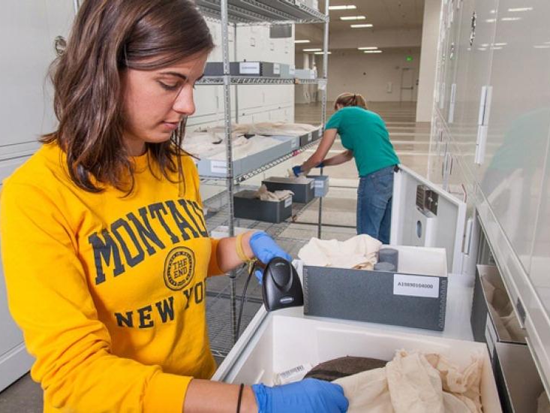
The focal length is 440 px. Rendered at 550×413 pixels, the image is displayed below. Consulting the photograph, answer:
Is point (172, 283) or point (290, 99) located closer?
point (172, 283)

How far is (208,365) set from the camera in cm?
128

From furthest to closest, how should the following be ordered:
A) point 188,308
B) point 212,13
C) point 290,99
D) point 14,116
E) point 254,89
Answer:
point 290,99
point 254,89
point 212,13
point 14,116
point 188,308

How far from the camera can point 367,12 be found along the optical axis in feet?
51.0

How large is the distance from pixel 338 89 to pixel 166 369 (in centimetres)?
2751

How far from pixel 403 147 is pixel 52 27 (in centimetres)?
858

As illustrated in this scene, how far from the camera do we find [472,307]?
48.7 inches

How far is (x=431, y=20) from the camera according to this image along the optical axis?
13.0m

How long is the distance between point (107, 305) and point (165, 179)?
1.19 ft

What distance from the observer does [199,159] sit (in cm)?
232

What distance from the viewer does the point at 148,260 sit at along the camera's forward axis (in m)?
0.99

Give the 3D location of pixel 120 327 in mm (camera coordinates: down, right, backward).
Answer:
(279, -356, -993)

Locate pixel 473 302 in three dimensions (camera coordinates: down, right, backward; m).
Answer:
(0.27, 0.54, -1.22)

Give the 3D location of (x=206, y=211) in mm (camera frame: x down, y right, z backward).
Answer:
(39, -551, -3495)

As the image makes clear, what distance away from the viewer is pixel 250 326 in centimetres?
121

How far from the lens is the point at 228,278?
150 inches

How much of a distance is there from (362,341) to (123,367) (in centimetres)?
64

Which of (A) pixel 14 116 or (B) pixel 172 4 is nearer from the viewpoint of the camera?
(B) pixel 172 4

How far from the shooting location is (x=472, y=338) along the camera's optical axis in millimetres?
1187

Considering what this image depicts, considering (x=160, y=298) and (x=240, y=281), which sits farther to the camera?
(x=240, y=281)

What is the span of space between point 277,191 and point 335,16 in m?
14.7

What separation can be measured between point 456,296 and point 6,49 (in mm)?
2410

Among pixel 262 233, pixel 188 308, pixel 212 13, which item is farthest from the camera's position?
pixel 212 13
